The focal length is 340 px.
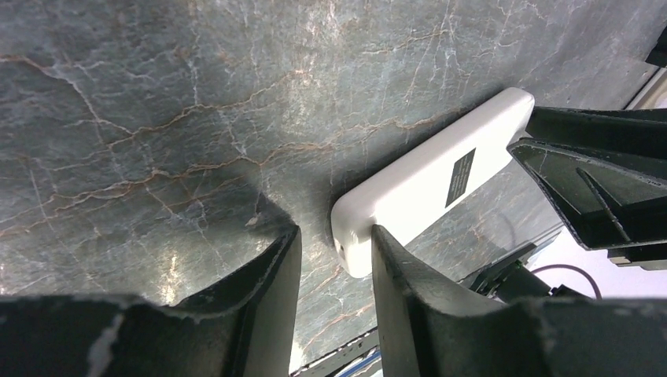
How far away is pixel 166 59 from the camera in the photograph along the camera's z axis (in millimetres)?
80

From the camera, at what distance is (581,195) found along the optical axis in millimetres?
192

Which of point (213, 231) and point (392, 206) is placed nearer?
point (213, 231)

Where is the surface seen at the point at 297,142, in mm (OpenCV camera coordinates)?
(-15, -17, 121)

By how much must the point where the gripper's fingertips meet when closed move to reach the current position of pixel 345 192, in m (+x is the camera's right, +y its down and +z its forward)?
(0.005, -0.017, 0.007)

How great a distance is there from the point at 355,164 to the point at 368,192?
14mm

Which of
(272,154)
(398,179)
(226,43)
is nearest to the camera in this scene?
(226,43)

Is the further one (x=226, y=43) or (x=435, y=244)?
(x=435, y=244)

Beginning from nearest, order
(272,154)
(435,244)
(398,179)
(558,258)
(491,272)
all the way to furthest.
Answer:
1. (272,154)
2. (398,179)
3. (435,244)
4. (491,272)
5. (558,258)

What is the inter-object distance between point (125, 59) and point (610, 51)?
1.085ft

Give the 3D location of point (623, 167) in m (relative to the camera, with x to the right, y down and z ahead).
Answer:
(0.138, -0.011, 0.164)

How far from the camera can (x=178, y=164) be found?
0.098 metres

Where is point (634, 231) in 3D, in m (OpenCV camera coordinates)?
(0.159, 0.022, 0.181)

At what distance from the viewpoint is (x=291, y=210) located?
0.141 metres

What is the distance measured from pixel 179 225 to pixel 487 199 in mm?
251

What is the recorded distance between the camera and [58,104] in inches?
2.86

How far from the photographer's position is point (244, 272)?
0.309ft

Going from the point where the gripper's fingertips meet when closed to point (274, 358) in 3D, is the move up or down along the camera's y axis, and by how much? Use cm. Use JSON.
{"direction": "down", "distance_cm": 2.3}

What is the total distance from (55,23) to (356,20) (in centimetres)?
7.6

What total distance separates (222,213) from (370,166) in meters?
0.069

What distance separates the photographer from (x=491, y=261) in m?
0.458

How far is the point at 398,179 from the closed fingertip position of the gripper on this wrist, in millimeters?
36

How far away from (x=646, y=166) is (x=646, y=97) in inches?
13.02

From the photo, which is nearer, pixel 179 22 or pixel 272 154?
pixel 179 22

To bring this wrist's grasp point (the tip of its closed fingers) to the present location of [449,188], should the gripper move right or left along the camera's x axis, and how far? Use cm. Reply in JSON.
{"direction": "right", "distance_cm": 6.0}

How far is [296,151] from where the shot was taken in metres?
0.123

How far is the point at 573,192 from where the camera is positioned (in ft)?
0.632
